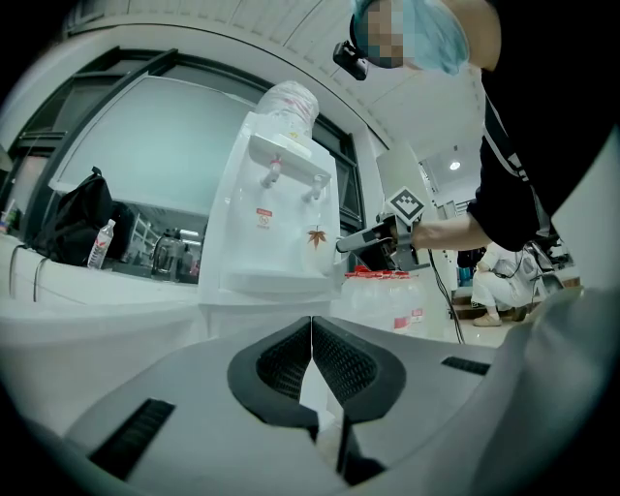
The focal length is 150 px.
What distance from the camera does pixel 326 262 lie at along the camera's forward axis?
281 millimetres

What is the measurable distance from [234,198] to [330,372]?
29.2 cm

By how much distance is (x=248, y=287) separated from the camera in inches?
8.35

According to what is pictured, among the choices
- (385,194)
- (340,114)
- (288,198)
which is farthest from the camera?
(340,114)

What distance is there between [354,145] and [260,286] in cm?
238.5

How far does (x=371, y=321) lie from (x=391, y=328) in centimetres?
22.1

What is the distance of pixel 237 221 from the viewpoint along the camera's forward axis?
0.258 m

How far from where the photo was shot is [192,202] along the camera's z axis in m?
0.714

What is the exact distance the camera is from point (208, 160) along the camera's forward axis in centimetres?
79.2

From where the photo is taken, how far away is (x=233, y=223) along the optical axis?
0.819 feet

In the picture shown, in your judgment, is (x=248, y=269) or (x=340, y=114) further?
(x=340, y=114)

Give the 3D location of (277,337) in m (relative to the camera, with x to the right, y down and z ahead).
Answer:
(-0.018, 0.054, 0.076)

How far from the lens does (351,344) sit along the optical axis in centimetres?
6.8

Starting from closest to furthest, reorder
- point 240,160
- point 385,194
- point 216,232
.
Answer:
point 216,232 < point 240,160 < point 385,194

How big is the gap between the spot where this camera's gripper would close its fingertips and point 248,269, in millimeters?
144

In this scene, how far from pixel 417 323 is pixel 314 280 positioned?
0.973 meters

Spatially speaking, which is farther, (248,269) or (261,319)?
(261,319)

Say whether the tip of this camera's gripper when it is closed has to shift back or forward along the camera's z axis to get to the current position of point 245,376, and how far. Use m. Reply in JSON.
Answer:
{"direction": "back", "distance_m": 0.066}

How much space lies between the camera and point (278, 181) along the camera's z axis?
336mm

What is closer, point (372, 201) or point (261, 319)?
point (261, 319)

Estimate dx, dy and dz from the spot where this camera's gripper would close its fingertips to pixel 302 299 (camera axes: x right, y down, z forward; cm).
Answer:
(-2.1, 5.3, 16.7)

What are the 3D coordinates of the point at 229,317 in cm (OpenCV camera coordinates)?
(-14.4, 12.8, 22.8)

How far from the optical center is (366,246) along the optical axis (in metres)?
0.273

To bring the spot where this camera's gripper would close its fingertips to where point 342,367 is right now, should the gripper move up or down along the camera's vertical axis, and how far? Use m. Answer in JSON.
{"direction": "down", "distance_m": 0.019}

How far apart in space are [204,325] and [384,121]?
125.07 inches

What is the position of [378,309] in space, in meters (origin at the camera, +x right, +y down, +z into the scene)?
(0.291, 0.268, 0.554)

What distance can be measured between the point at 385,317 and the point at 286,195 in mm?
641
